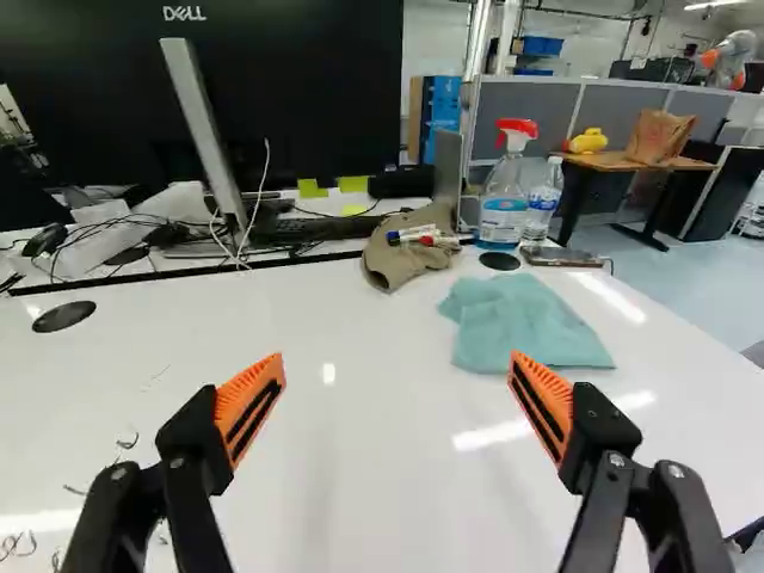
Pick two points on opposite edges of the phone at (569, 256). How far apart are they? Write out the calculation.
Real size ≈ 16.7 cm
Edge pixels: (524, 255), (599, 258)
Apparent size = √((599 − 524)² + (258 − 255)²) = 75 px
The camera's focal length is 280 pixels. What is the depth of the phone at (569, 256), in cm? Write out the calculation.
Depth = focal length × real size ÷ apparent size = 280 × 16.7 ÷ 75 = 62.3 cm
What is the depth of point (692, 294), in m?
1.944
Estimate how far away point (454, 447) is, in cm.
29.4
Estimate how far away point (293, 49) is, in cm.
56.3
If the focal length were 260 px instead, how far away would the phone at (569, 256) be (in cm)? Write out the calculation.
Depth = focal length × real size ÷ apparent size = 260 × 16.7 ÷ 75 = 57.9 cm
